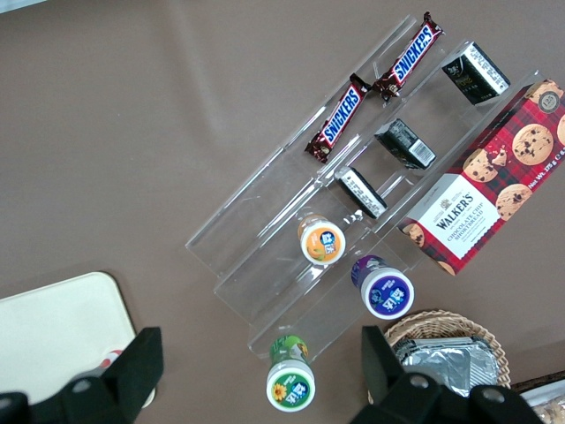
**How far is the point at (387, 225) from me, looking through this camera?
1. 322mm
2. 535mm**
2

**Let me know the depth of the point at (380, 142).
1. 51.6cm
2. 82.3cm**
1

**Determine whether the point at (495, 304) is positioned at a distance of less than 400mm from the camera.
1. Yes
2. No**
2

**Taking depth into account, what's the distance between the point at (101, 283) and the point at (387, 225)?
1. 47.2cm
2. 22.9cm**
1

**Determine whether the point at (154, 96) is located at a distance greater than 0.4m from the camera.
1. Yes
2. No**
1

